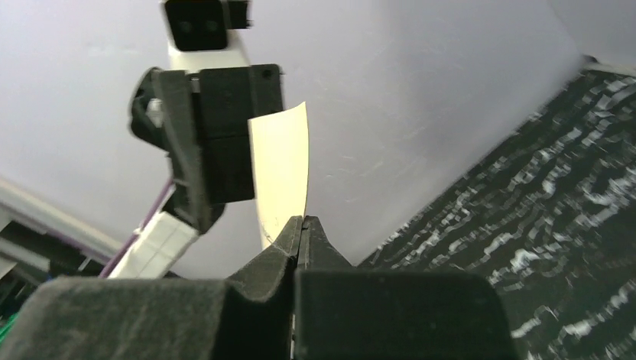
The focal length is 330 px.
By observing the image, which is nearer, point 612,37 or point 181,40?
point 181,40

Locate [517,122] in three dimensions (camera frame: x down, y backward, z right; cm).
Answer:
(-12.4, -70.7, 43.0)

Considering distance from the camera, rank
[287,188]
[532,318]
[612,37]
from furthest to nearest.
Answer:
[612,37]
[532,318]
[287,188]

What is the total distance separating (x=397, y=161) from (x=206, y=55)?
0.579 metres

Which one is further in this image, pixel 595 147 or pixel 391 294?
pixel 595 147

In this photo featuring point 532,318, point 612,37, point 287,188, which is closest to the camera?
point 287,188

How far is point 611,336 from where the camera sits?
0.379 metres

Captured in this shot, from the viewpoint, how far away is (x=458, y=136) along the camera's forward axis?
29.43 inches

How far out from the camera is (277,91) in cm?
24.1

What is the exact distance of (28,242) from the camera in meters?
0.803

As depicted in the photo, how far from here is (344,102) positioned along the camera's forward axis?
690 mm

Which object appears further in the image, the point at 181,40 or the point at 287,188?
the point at 181,40

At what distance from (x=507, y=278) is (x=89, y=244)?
0.845 m

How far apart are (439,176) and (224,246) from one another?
1.808 feet

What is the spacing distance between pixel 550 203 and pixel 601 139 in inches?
5.36

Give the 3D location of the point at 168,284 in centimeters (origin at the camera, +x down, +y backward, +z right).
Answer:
(1.1, -3.3, -1.5)

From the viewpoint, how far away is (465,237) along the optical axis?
0.626 metres

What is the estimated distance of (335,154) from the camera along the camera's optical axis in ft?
2.429

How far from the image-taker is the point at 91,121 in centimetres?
66.4

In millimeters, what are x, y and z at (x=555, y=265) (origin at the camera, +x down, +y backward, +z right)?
(124, -472, 344)

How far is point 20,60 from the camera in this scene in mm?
608

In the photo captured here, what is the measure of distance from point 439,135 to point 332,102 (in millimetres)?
256

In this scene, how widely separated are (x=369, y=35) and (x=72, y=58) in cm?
55.8
